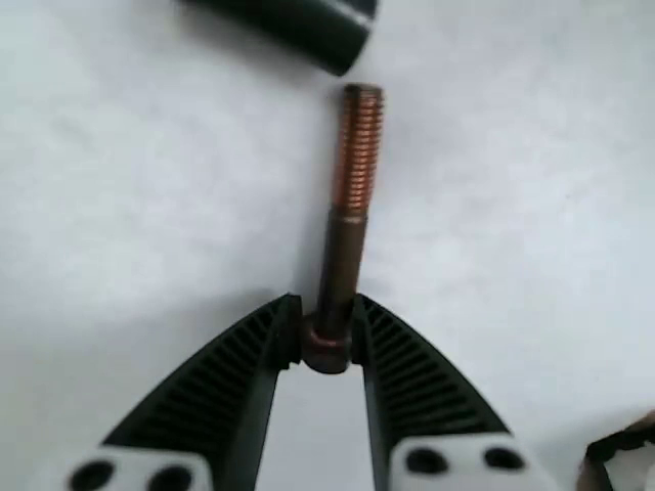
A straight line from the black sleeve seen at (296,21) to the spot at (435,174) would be 0.05 meters long.
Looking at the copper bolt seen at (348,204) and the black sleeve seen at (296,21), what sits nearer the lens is the black sleeve.
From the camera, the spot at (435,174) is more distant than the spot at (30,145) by 0.02 meters.
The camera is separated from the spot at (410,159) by 0.12 meters.
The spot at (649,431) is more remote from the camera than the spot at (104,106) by 0.11 meters.
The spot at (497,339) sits 0.16 meters from the camera.
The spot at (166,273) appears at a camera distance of 0.12 meters.
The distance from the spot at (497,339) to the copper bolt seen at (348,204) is 0.08 meters.
